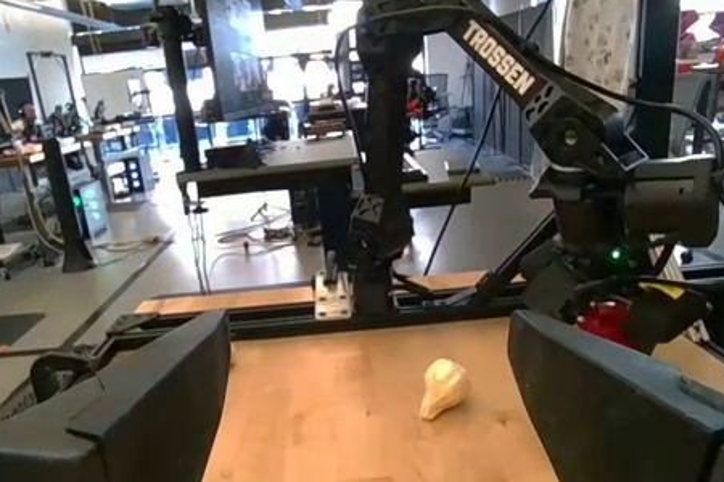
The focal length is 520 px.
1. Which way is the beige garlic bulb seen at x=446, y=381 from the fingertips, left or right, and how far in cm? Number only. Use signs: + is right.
10.9
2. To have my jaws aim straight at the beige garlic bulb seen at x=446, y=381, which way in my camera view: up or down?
down
